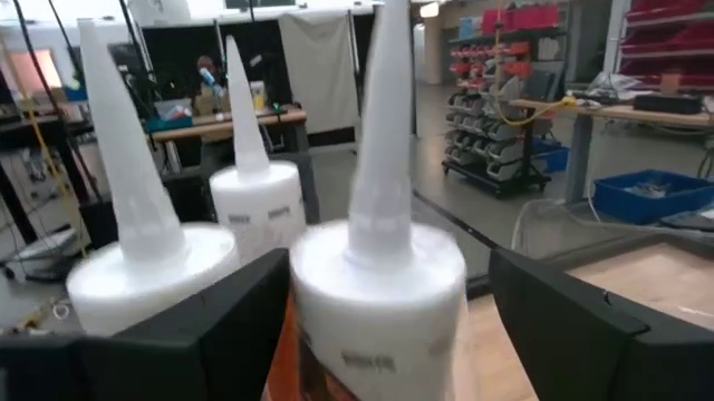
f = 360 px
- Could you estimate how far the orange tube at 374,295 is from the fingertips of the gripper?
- 1.0 inches
